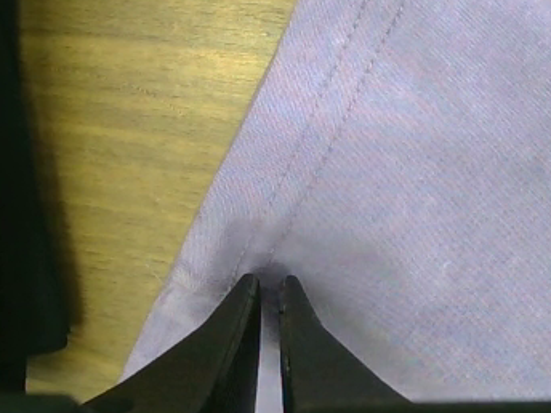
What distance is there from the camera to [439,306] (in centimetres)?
13.9

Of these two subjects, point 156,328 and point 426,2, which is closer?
point 426,2

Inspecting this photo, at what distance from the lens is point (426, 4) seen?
0.124m

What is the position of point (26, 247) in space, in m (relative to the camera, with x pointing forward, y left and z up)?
(0.151, 0.059, -0.010)

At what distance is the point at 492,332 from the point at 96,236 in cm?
9.9

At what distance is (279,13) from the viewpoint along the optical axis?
0.137m

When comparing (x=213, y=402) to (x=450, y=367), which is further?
(x=450, y=367)

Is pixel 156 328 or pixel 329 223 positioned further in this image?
pixel 156 328

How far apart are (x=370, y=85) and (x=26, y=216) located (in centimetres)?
8.6

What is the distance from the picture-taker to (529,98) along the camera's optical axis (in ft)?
0.407

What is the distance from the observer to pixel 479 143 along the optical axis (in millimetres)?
129

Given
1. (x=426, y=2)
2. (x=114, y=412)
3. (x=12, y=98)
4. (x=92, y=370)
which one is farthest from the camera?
(x=92, y=370)

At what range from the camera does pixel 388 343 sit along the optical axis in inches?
5.67

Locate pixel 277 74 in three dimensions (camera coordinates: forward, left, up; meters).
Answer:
(0.138, -0.001, 0.029)

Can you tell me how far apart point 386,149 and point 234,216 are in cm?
3.9

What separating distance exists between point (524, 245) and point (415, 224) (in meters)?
0.023

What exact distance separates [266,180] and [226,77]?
0.025m

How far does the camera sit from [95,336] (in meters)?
0.169

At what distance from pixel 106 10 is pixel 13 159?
0.133 feet

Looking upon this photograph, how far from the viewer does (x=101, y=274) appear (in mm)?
164

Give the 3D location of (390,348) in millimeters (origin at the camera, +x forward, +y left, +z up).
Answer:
(144, -27, -33)

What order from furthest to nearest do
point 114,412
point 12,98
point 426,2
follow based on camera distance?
point 12,98, point 426,2, point 114,412

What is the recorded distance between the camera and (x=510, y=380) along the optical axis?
14.0 centimetres
